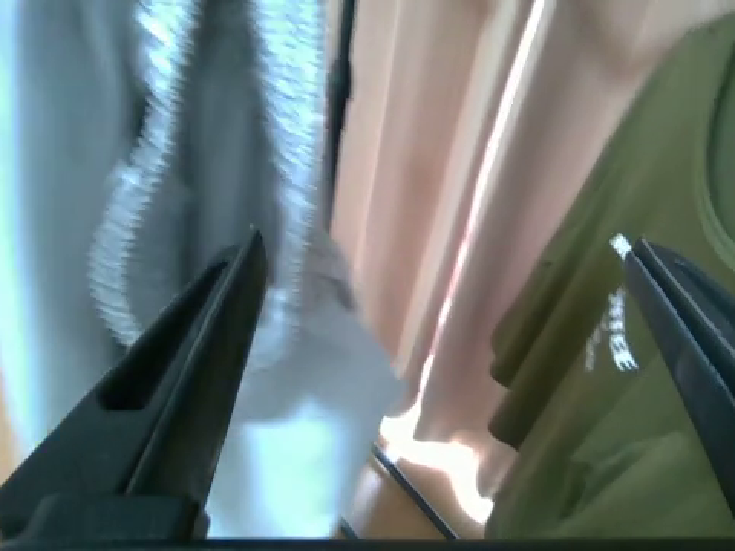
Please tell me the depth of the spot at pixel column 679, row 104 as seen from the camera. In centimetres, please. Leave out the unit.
39.1
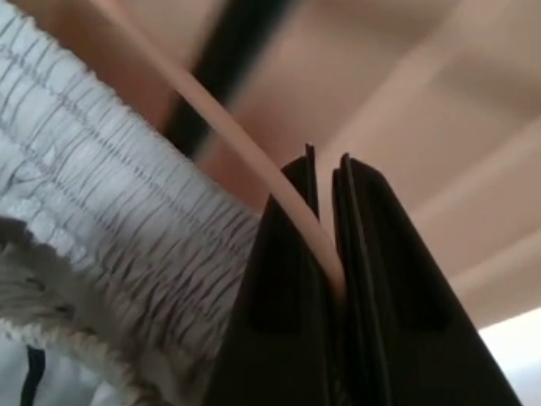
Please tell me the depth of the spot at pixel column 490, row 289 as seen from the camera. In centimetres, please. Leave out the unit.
87.8
